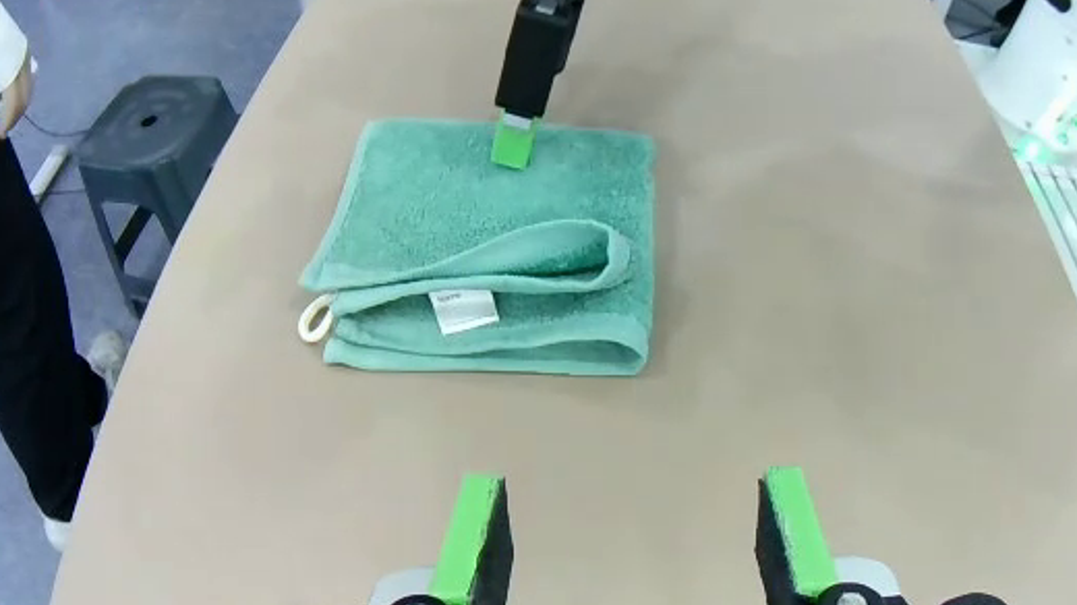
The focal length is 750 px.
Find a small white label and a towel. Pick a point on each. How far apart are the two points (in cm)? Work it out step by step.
Small white label: pixel (458, 307), depth ≈ 39.8 cm
Towel: pixel (556, 235), depth ≈ 39.4 cm
Gap in the image plane ≈ 6.6 cm
Depth gap = 39.8 − 39.4 = 0.4 cm
Distance = √(gap in the image plane² + depth gap²) = √(6.6² + 0.4²) = 6.6 cm
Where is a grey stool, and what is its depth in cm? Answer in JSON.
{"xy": [154, 141], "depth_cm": 110.3}
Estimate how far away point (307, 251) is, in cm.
41.8
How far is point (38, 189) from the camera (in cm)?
153.9
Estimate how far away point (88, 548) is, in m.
0.29
